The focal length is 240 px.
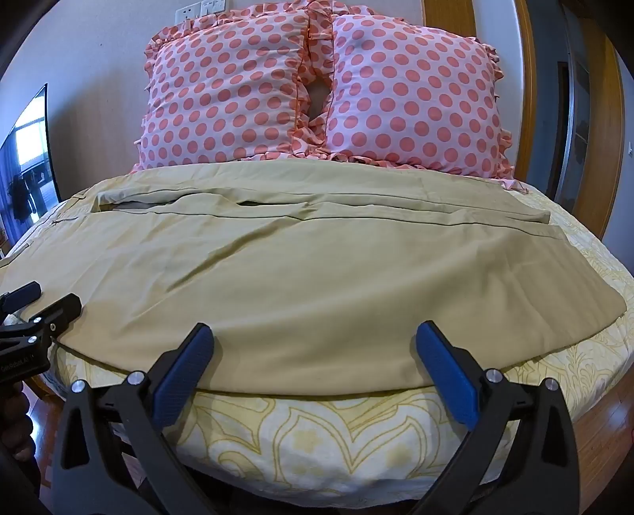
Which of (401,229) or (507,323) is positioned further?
(401,229)

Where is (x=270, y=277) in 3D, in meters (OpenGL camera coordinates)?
(-0.029, -0.012, -0.153)

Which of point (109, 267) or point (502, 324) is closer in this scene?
point (502, 324)

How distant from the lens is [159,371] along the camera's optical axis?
6.7 cm

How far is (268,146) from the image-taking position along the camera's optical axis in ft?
1.423

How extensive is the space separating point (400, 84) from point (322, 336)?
45.0cm

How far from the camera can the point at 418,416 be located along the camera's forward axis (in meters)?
0.078

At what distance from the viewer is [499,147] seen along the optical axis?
1.361ft

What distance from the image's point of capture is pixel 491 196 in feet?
1.027

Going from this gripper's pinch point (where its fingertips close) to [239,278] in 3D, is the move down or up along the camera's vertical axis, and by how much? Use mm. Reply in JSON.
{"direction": "up", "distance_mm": 24}

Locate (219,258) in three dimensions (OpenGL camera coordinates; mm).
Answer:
(-71, 0, -168)

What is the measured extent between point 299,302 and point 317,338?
0.029 metres

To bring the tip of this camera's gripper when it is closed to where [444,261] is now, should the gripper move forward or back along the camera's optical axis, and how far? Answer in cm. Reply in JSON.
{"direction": "forward", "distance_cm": 2.8}

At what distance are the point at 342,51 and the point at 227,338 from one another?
0.553 m

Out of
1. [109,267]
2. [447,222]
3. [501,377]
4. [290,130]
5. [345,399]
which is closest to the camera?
[501,377]

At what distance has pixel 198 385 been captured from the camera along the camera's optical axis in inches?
3.49

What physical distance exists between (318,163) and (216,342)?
11.21 inches

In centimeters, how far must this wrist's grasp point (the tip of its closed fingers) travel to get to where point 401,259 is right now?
7.9

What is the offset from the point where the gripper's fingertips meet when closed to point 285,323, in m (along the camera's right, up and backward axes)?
(-0.017, 0.005, 0.013)

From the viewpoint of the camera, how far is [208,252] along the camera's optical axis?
16.7 centimetres

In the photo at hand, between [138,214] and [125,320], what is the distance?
195 mm

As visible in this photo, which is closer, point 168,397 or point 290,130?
point 168,397

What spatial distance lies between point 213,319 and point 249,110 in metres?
0.446

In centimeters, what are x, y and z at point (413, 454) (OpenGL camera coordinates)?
(3.7, -7.5, -6.5)

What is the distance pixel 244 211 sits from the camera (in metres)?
0.236

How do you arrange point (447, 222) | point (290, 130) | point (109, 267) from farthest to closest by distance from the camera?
point (290, 130), point (447, 222), point (109, 267)

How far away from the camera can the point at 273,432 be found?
0.076 m
